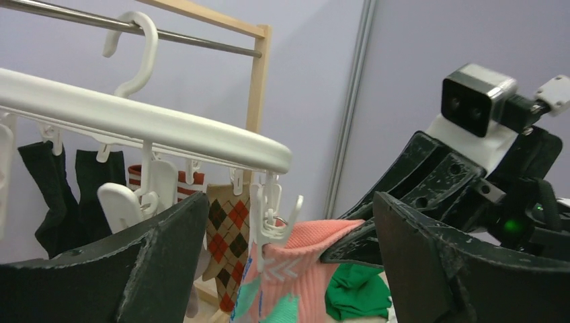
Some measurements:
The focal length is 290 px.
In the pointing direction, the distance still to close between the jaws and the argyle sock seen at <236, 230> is 12 cm.
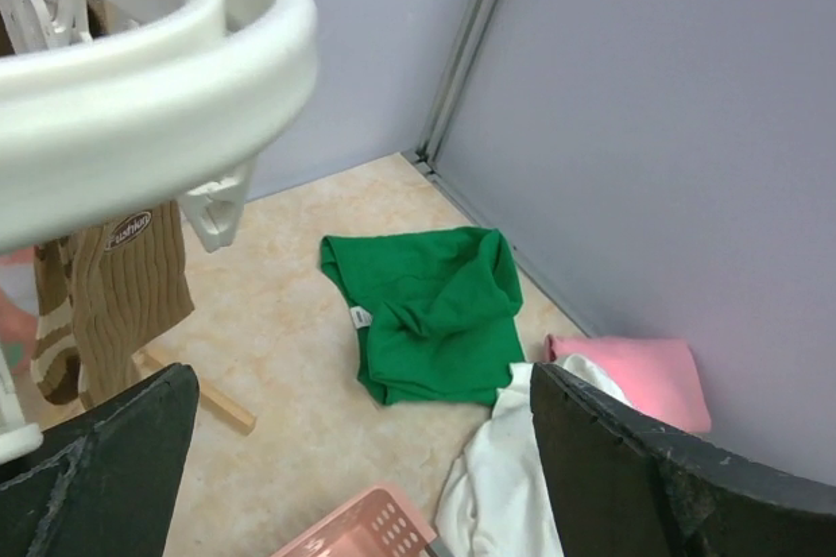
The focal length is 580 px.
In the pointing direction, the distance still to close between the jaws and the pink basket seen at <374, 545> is 9 cm.
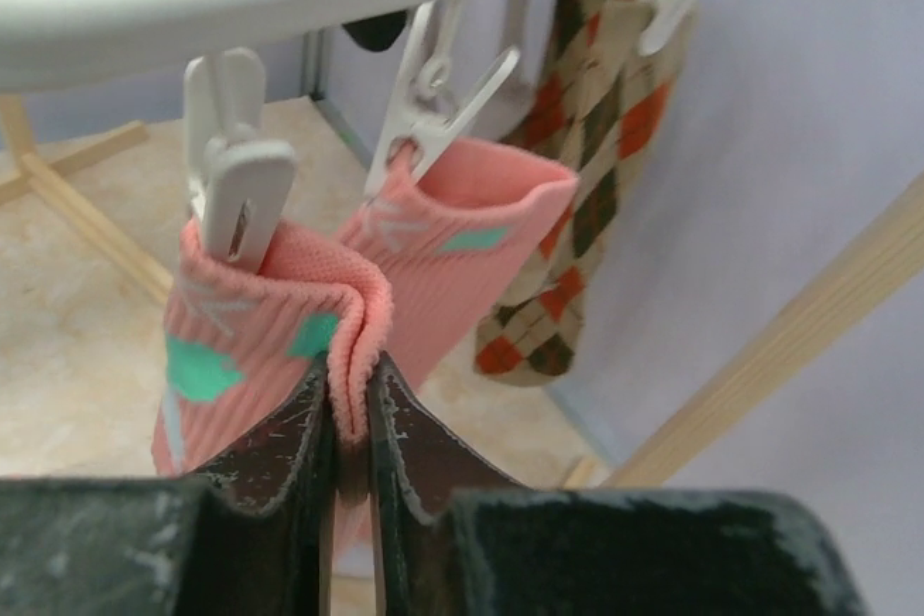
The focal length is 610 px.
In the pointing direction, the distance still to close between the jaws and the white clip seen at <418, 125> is 5 cm.
